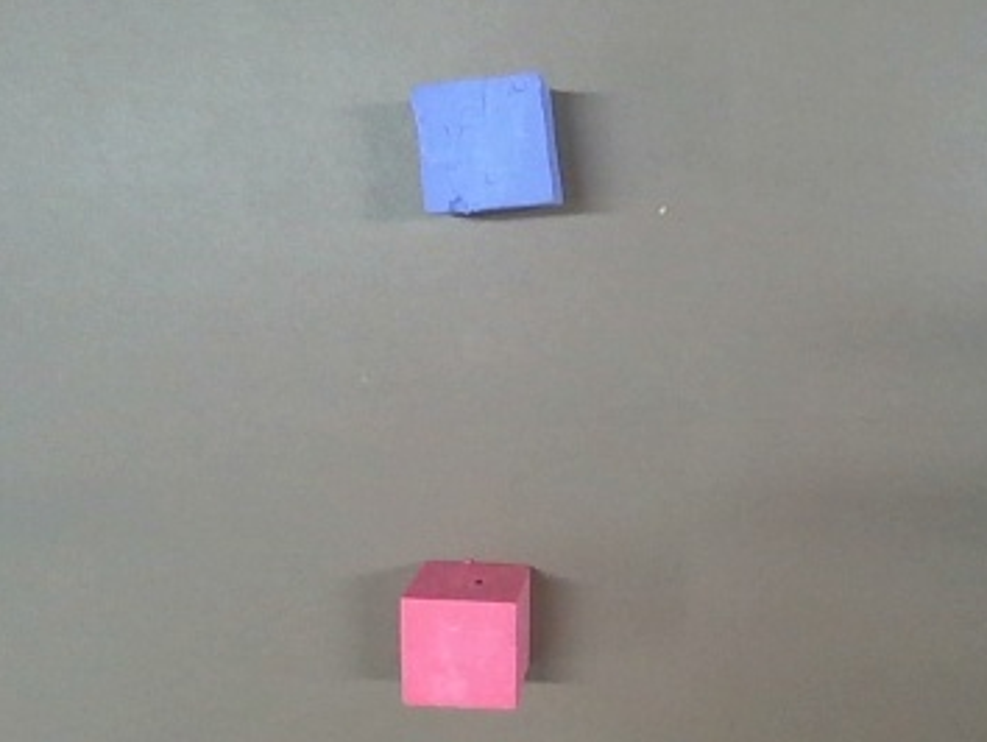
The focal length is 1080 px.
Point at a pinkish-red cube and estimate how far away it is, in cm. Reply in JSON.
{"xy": [467, 634], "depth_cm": 55.3}
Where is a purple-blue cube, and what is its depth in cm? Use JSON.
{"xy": [486, 143], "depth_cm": 50.3}
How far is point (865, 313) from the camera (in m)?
0.574
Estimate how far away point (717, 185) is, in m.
0.563
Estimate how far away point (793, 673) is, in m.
0.615
